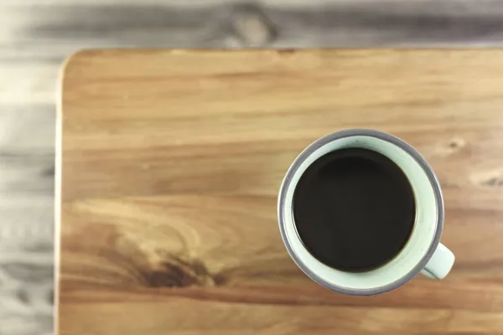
How far is the surface at (355,252) from me, looking through this camera (inches)?
~18.3 in

How far is the black coffee from me, looking through this camera (inches)?
~18.4 in

How far is the coffee mug from me, looking through this camera (inches)?
~18.4 in

How far is the mug rim from me, looking through this camera (inches)?
~16.2 in

How far is the mug handle from me, looking through this camera (inches)?
~16.6 in

How far is the surface at (235,162) from me, looking through this camera (inches)?
~18.4 in

Is the surface at (67,265) more than 28 in from where the picture was taken? Yes or no?
no

